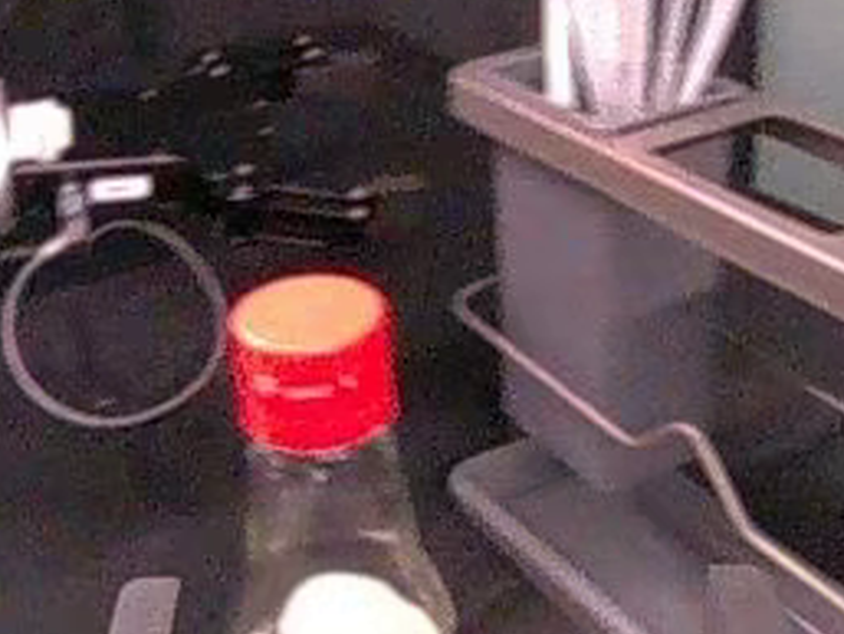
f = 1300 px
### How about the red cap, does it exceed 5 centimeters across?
No

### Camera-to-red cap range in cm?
23

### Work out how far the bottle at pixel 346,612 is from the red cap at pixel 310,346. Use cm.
6

